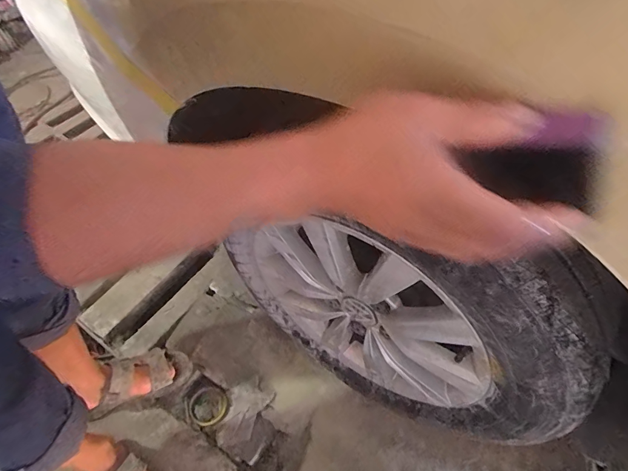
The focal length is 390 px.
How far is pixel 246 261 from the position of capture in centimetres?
72.4

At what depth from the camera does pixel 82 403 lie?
26.76 inches

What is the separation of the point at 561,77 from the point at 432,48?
68 mm

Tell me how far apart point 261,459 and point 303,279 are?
18.45 inches

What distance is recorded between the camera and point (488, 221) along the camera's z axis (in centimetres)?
19.2

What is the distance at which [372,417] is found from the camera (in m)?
0.822

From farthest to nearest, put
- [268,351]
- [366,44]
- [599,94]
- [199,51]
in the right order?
[268,351], [199,51], [366,44], [599,94]

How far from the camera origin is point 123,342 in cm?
103.1

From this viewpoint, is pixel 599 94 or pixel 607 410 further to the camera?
pixel 607 410

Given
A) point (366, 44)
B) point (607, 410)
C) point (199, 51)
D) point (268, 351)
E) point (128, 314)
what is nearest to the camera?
point (366, 44)

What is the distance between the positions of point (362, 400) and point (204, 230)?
28.80 inches

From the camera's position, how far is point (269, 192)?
9.00 inches

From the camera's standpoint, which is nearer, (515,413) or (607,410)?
(515,413)

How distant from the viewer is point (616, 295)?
495 mm

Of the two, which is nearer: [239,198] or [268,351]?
[239,198]

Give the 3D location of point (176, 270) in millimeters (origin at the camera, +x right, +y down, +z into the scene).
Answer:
(-428, 109, 1204)

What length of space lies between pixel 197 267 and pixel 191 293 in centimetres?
12.3

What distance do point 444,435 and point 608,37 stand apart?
79.7 centimetres

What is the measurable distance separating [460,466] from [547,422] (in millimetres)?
361

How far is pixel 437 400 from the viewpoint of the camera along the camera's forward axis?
2.100ft

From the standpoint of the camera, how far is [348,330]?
691mm

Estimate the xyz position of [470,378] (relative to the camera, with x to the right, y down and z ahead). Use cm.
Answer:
(21.3, 19.5, 52.8)

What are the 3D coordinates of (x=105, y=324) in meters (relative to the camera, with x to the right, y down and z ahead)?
(-0.563, 0.240, 1.045)
